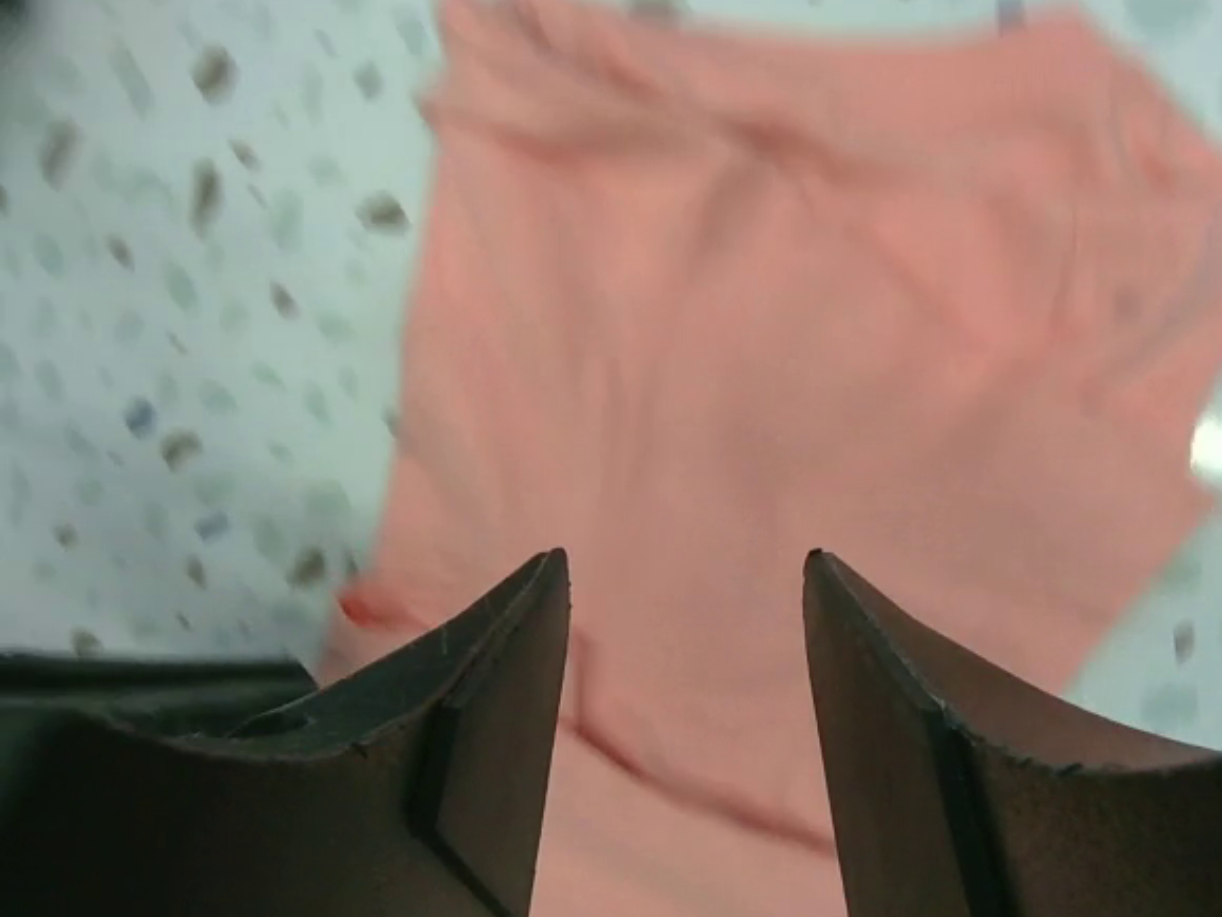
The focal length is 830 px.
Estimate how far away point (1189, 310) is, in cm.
23.3
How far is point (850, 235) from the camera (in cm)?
25.4
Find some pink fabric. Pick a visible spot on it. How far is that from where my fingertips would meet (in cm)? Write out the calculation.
Where the fingertips would meet: at (683, 572), depth ≈ 14.9 cm
Pink fabric: at (896, 306), depth ≈ 25.2 cm
Ahead = object depth - fingertip depth = 25.2 - 14.9 = 10.3 cm
Right of the fingertips ≈ 6.4 cm
Down from the fingertips ≈ -6.8 cm
Distance = sqrt(ahead^2 + right^2 + down^2) = sqrt(10.3^2 + 6.4^2 + (-6.8)^2) = 13.9 cm
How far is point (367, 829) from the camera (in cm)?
5.8
